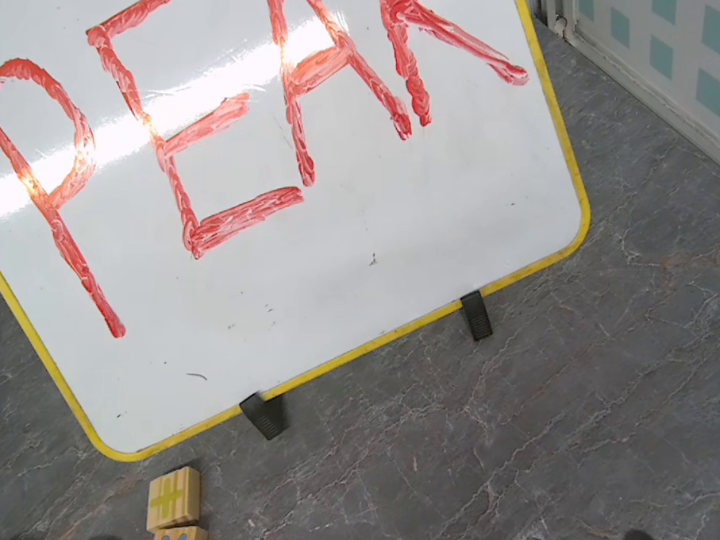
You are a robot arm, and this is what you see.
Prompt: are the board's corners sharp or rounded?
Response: The visible corners are rounded.

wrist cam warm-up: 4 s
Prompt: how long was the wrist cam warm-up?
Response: The wrist cam warm-up was 4 s.

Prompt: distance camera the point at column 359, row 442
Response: 0.340 m.

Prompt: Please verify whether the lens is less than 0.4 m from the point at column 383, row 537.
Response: yes

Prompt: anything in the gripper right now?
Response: Nothing visible

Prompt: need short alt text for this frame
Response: Whiteboard with red lettering on grey marbled surface

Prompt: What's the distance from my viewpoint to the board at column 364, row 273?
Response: That's 0.342 m.

